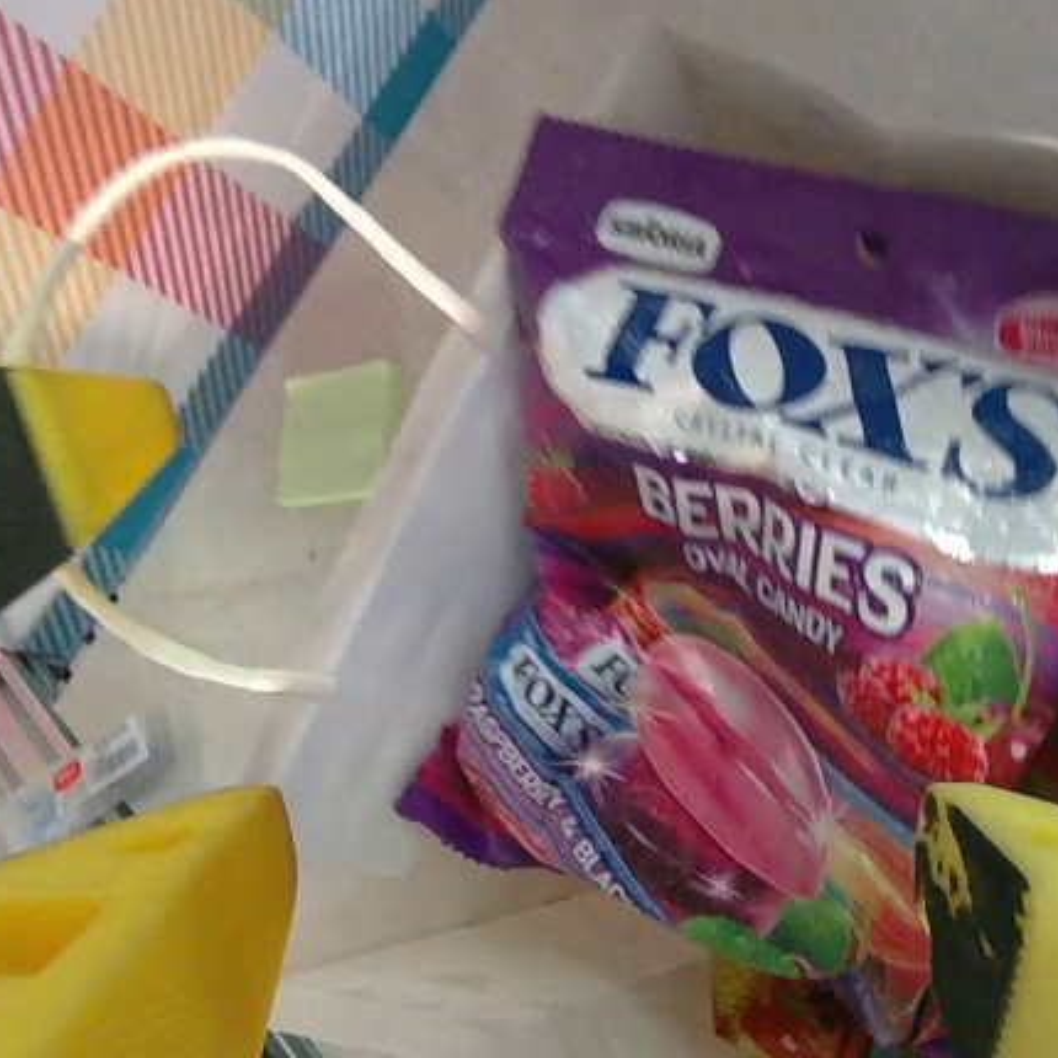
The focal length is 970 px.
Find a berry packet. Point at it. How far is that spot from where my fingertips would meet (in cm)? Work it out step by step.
Where the fingertips would meet: pixel (601, 835), depth ≈ 9.3 cm
Berry packet: pixel (869, 444), depth ≈ 15.3 cm
Forward = object depth − fingertip depth = 15.3 − 9.3 = 6.0 cm
Right of the fingertips ≈ 4.4 cm
Down from the fingertips ≈ -3.9 cm
Total distance = √(forward² + right² + down²) = √(6.0² + 4.4² + (-3.9)²) = 8.4 cm
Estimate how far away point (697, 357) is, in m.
0.165
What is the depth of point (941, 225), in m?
0.156
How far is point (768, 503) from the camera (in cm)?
15.9
